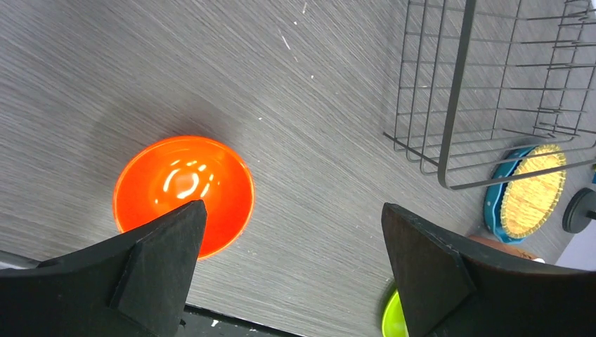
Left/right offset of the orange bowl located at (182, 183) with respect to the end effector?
Left by 10.2 cm
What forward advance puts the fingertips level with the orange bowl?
8.6 cm
